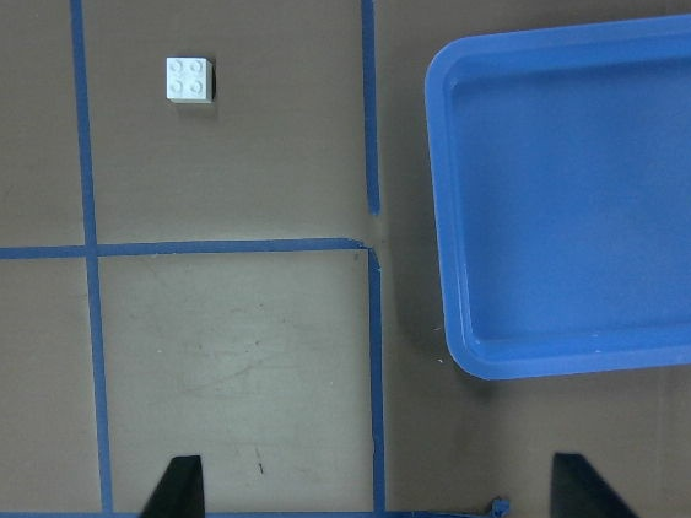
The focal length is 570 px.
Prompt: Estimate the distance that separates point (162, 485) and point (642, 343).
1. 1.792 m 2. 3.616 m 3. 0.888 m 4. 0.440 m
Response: 4

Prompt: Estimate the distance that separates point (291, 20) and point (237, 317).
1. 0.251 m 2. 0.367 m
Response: 1

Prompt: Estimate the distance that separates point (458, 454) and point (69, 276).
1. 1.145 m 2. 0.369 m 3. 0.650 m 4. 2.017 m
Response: 2

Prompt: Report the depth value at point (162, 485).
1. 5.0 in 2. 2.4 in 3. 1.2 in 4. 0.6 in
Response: 1

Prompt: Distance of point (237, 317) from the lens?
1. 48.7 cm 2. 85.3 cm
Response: 1

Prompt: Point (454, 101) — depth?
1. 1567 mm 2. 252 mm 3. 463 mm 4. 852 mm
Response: 3

